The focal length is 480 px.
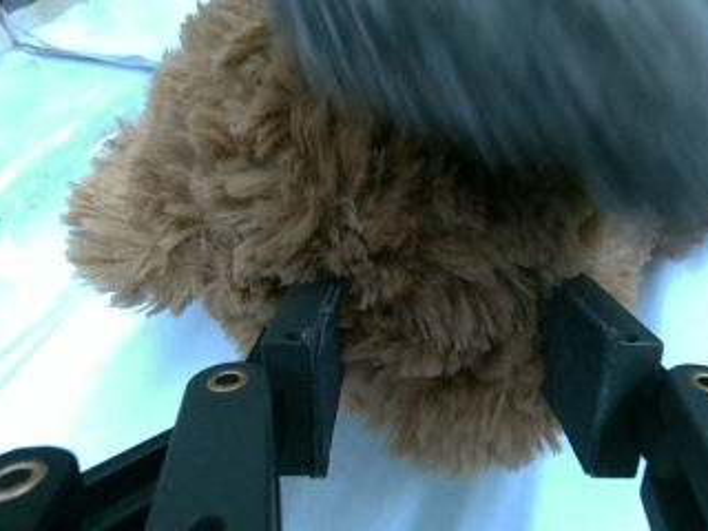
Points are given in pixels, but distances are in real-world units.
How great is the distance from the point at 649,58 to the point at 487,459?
8.2 centimetres

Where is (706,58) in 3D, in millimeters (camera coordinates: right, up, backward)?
(50, 29, -63)

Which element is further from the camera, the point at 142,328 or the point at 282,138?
the point at 142,328

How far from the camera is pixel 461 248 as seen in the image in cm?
8.6

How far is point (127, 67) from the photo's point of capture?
0.328 m

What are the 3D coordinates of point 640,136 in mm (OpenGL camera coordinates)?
(45, 21, -72)

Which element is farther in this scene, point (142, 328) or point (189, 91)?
point (142, 328)

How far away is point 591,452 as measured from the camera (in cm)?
7.3

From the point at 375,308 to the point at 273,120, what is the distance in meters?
0.040

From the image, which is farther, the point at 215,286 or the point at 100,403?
the point at 100,403

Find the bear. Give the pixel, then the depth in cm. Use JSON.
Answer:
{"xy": [370, 211], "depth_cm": 8.6}

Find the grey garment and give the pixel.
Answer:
(594,100)

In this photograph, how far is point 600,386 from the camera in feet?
0.230

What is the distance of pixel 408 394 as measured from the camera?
0.101m

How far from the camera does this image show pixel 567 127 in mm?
63

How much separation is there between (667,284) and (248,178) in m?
0.181

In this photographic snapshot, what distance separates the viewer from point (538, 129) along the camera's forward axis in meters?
0.065

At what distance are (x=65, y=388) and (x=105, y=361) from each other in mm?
16

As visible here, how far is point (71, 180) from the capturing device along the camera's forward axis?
0.863 ft
